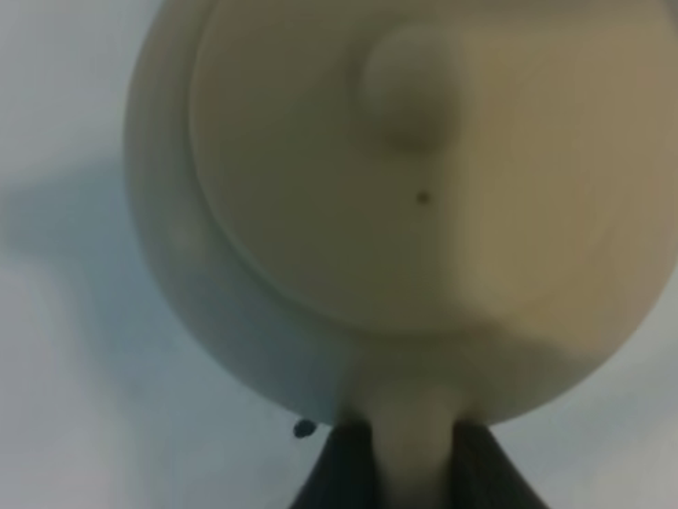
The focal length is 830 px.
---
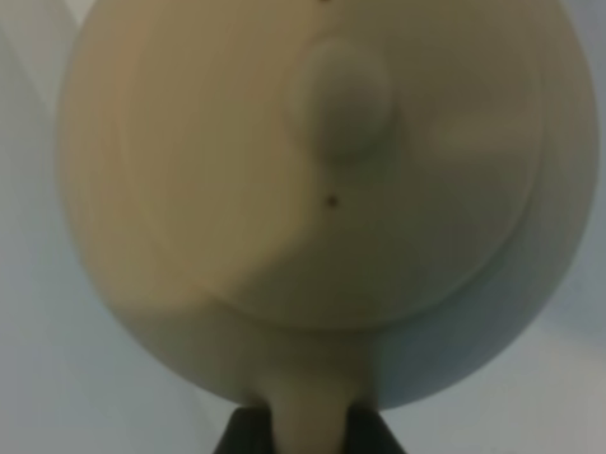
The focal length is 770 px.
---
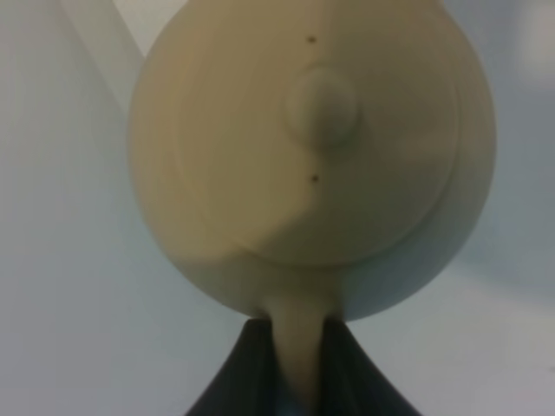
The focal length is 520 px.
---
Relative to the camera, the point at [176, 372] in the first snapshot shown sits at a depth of twenty-six centimetres.
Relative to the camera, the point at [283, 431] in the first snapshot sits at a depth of twenty-five centimetres.
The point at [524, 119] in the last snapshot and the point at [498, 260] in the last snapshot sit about six centimetres from each other.
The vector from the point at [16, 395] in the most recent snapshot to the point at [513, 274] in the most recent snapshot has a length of twenty-nine centimetres.
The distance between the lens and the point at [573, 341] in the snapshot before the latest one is twenty centimetres.
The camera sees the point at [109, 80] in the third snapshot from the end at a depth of twenty-eight centimetres.
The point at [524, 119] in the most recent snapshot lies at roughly sixteen centimetres from the camera.
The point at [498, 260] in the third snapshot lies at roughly twenty centimetres from the camera.
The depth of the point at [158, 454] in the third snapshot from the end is twenty-six centimetres.
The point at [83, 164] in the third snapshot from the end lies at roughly twenty-seven centimetres from the camera.
